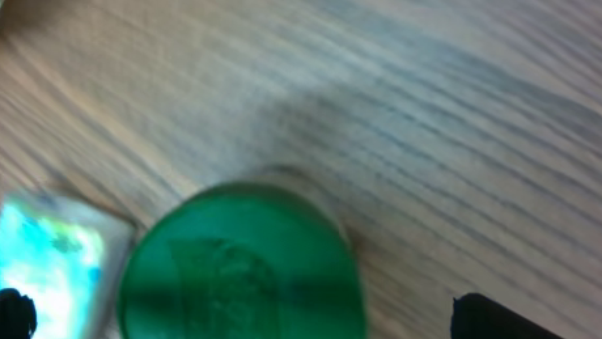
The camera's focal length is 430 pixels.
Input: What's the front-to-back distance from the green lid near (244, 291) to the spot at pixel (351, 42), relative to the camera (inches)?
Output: 3.0 inches
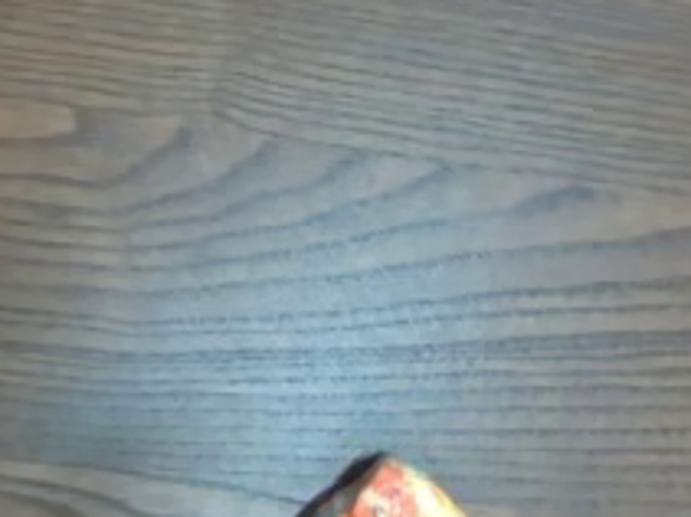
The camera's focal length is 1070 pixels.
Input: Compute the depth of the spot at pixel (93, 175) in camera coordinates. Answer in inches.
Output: 14.2 inches
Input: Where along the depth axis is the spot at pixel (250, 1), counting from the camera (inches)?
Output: 15.1 inches
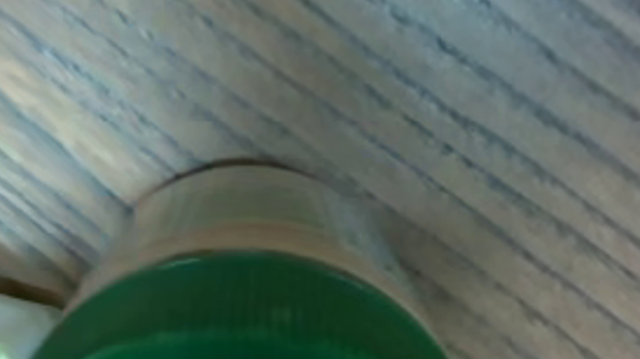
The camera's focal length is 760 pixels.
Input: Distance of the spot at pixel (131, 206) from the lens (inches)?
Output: 6.2 inches
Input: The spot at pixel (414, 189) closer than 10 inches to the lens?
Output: yes
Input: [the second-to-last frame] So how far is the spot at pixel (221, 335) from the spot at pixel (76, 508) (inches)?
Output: 3.0 inches
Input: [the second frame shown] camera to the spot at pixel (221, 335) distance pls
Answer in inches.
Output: 14.3 inches
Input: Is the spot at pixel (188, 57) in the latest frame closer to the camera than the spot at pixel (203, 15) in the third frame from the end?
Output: yes
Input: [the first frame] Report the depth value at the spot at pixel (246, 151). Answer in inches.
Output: 7.4 inches
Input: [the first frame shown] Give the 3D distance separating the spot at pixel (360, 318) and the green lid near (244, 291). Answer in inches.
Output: 1.2 inches
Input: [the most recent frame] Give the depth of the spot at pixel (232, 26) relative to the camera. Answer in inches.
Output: 6.0 inches
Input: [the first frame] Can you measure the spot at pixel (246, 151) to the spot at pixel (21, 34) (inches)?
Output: 4.9 inches
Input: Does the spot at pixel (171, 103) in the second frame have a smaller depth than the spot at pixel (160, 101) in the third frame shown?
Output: no
